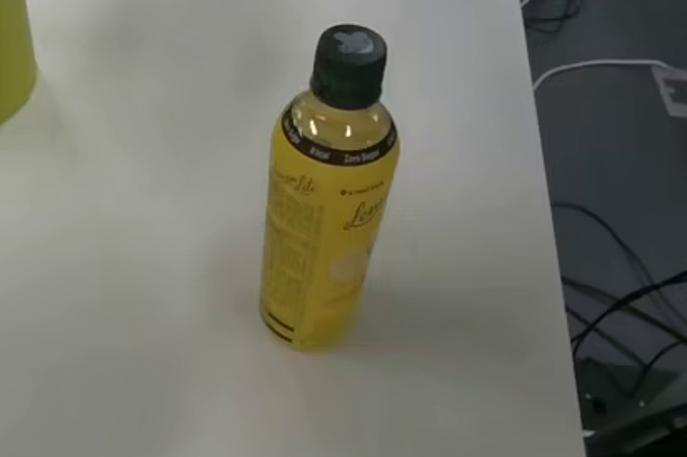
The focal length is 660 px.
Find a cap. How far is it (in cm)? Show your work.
Location: (346, 65)
Edge pixels: (342, 107), (355, 26)
Size in pixels = sqrt((355 - 342)**2 + (107 - 26)**2) = 82 px
Actual size ~ 3.4 cm
Distance = focal length * actual size / size in pixels = 660 * 3.4 / 82 = 27.4 cm
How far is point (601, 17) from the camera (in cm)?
203.8
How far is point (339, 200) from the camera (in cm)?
30.8
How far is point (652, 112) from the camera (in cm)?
178.8
